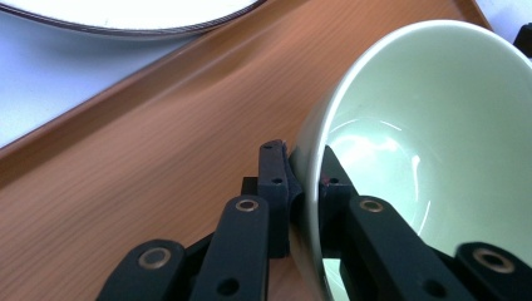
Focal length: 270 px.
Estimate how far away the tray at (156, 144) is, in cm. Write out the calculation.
Physical size: about 6.4 cm
Opposite edges: (181, 49), (250, 174)
Apparent size = sqrt((250 - 181)^2 + (174 - 49)^2) = 143 px
Depth = focal length * physical size / apparent size = 270 * 6.4 / 143 = 12.1 cm
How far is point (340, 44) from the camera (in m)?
0.168
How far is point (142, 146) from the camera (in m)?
0.114
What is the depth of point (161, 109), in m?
0.120
